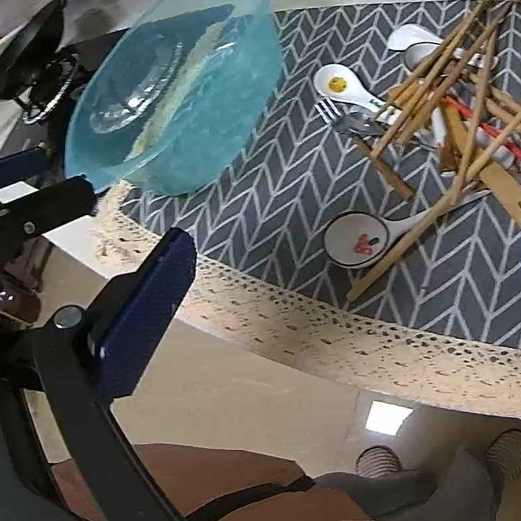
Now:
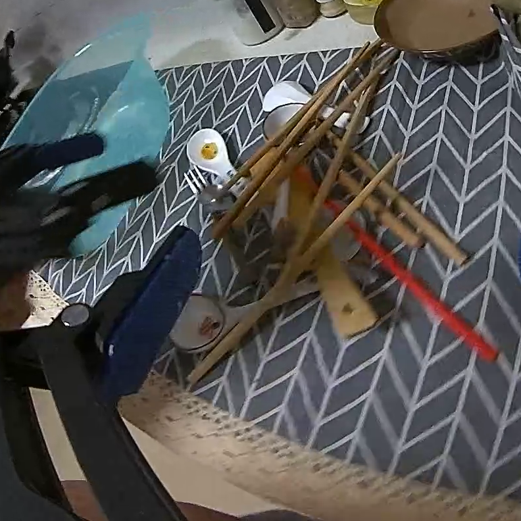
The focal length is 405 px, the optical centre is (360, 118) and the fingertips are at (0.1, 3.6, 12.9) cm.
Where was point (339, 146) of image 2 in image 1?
[477, 80]
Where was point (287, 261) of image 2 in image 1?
[458, 172]
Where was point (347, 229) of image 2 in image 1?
[502, 145]
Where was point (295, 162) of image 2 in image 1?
[441, 92]
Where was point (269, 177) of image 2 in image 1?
[421, 104]
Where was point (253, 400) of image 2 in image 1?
[422, 306]
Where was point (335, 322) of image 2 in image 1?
[511, 217]
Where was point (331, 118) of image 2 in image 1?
[466, 57]
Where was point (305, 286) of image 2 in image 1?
[469, 194]
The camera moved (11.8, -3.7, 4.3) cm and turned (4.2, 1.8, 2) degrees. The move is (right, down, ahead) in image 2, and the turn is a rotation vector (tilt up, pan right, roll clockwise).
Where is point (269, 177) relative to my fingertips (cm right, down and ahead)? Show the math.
In image 1: (421, 104)
Lens distortion: small
With the camera's turn undone = (421, 104) rotated by (-4.2, -1.8, -2) degrees = (408, 132)
Shift in x = 408 - 269 = 139 px
Pixels from centre = 408 - 360 = 48 px
Depth = (focal length * move right - pixels from centre * move ahead) / shift = (405 * 11.8 - 48 * 4.3) / 139 = (4779 - 206.4) / 139 = 4572.6 / 139 = 32.9 cm
Right of the camera: about -7.6 cm
Down from the camera: about 4.9 cm
Offset = (right, down, depth) - fingertips = (-7.6, 4.9, 32.9) - (0.1, 3.6, 12.9) = (-7.7, 1.3, 20.0) cm
Between the fingers? no
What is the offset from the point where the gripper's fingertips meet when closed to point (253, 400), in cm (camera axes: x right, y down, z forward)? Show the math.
In image 1: (422, 306)
Lens distortion: too large to triangulate
Depth by eye: about 22.5 cm
Right of the camera: about -7.5 cm
Down from the camera: about 19.6 cm
Offset = (right, down, depth) - fingertips = (-7.5, 19.6, 22.5) - (0.1, 3.6, 12.9) = (-7.6, 16.0, 9.6) cm
Between the fingers? no
